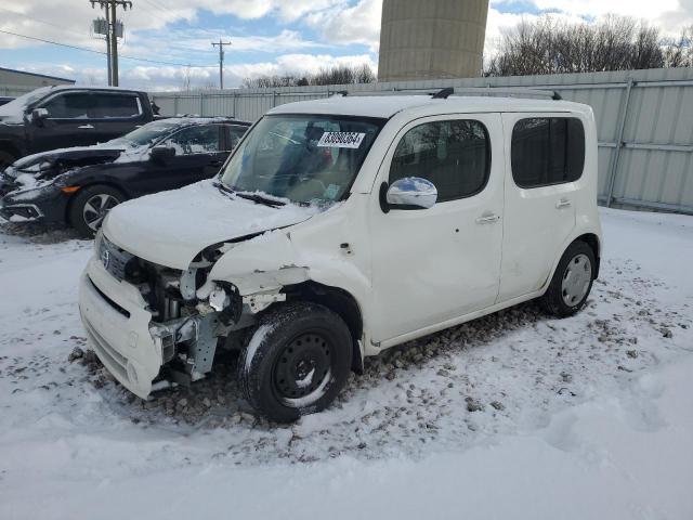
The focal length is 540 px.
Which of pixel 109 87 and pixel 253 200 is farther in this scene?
pixel 109 87

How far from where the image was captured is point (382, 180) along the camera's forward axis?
332 centimetres

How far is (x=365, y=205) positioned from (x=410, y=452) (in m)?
1.43

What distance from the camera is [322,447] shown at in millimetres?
2965

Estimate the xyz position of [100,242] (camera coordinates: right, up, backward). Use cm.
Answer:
(-166, 12, -365)

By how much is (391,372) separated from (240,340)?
1.18 m

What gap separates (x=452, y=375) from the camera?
151 inches

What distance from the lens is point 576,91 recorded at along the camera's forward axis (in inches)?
436

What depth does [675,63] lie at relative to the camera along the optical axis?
36562 millimetres

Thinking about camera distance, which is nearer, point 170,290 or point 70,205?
point 170,290

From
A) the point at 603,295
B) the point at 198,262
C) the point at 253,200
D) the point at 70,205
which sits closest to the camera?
the point at 198,262

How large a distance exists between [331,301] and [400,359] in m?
1.00

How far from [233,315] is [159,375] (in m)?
0.58

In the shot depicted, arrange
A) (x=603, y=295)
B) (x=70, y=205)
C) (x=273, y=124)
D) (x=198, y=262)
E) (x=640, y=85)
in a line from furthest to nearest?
(x=640, y=85) → (x=70, y=205) → (x=603, y=295) → (x=273, y=124) → (x=198, y=262)

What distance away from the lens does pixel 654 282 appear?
600 centimetres

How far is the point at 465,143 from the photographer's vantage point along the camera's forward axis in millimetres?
3771

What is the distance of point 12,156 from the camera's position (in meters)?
9.87

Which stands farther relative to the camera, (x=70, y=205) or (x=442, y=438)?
(x=70, y=205)

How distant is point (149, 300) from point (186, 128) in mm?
5588

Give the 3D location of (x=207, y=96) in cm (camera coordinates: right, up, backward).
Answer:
(-576, 675, -2238)

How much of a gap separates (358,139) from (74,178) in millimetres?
5075

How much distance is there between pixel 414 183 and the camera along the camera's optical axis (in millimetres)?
3186

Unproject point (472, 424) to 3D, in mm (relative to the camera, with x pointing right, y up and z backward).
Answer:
(747, -972, -3201)
